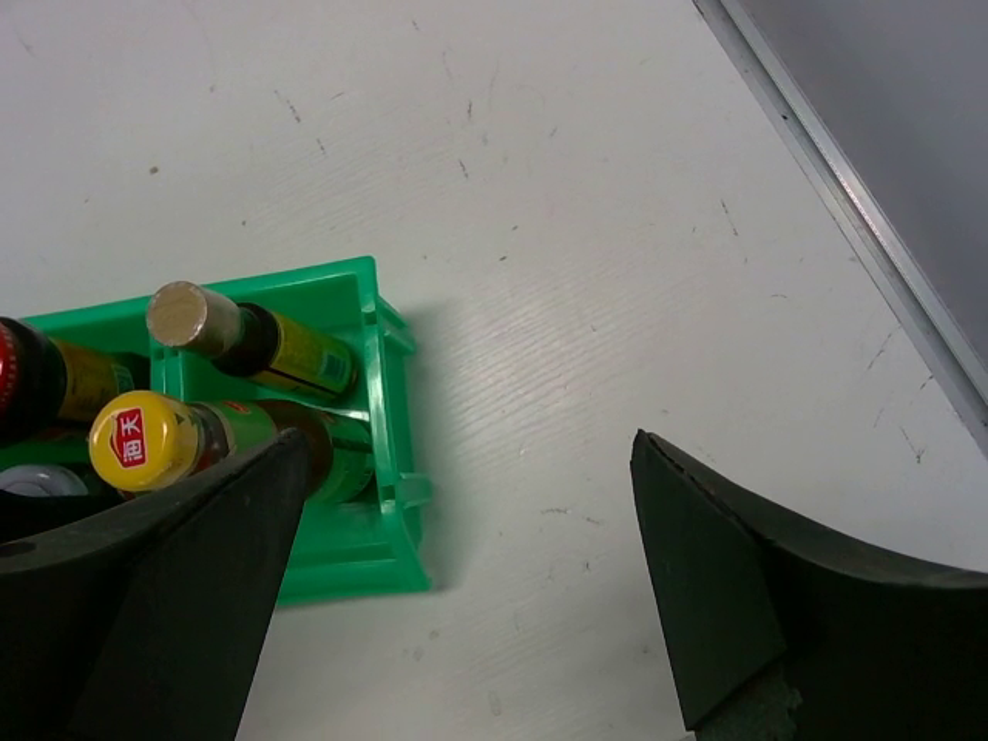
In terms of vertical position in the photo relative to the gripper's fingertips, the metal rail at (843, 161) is further up.
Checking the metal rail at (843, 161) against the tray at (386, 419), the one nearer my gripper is the tray.
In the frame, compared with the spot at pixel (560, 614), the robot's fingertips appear higher.
